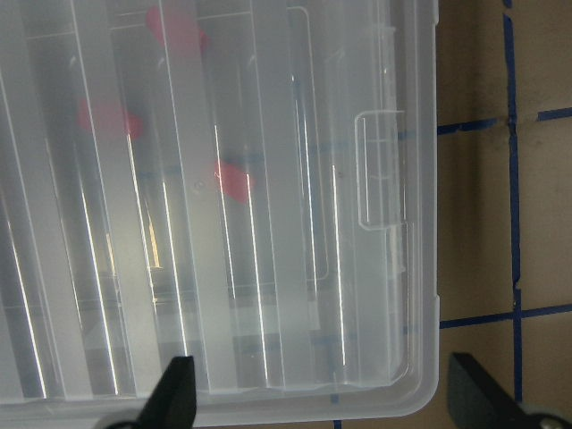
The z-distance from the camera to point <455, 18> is 443 mm.
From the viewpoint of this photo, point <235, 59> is 346 mm away.
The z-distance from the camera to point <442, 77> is 455 mm.
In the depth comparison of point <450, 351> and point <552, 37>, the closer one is point <552, 37>.
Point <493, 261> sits 498 mm from the camera.
